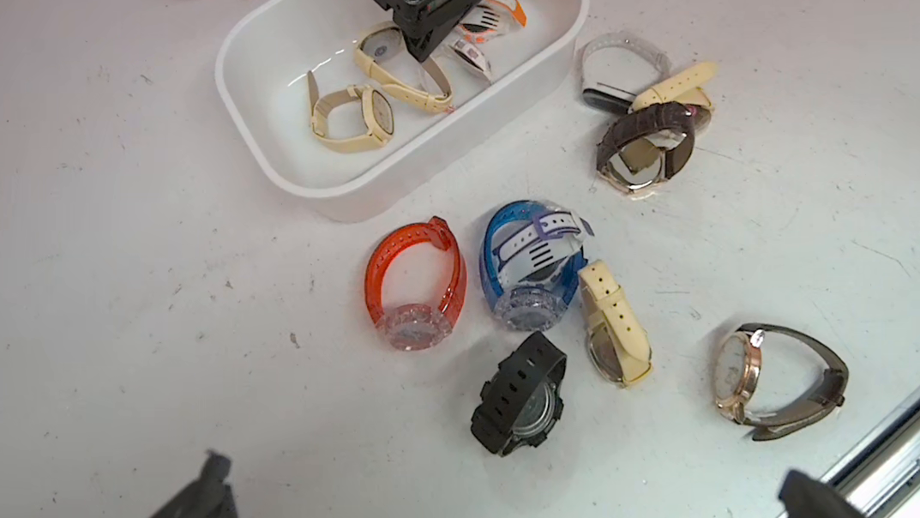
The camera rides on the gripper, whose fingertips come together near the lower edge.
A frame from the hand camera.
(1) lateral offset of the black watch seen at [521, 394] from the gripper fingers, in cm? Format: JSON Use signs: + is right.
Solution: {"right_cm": 1}
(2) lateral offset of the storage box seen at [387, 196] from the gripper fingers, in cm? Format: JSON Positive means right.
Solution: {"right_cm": -7}
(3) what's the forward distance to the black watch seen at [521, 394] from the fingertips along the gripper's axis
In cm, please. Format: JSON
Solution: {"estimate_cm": 15}
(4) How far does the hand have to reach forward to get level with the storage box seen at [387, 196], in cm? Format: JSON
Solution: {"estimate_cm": 28}
